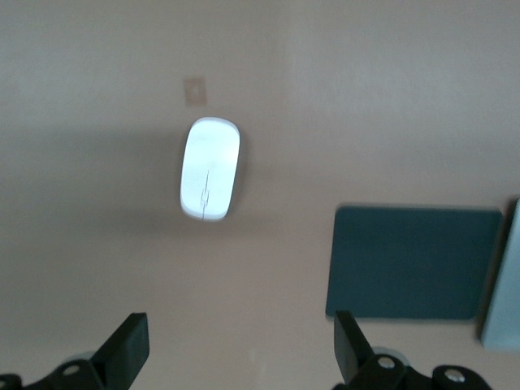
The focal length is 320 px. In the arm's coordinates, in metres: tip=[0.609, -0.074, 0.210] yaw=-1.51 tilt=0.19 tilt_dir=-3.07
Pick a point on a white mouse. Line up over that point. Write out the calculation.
White mouse: at (210, 162)
Where the gripper would land: (253, 199)
Gap right in the picture ≈ -0.046 m
Gap up in the picture ≈ 0.049 m
Picture right, in the arm's axes = (cos(yaw), sin(yaw)) = (cos(-1.51), sin(-1.51)) = (0.061, -0.998)
Picture up, in the arm's axes = (-sin(yaw), cos(yaw)) = (0.998, 0.061)
Move = gap right * picture right + gap up * picture up = -0.046 * (0.061, -0.998) + 0.049 * (0.998, 0.061) = (0.046, 0.049) m
New position = tip + move = (0.609, -0.074) + (0.046, 0.049) = (0.655, -0.025) m
Length of the move = sqrt(0.046^2 + 0.049^2) = 0.067 m
Lined up before moving (within 0.02 m)? 0.067 >= 0.02, so no
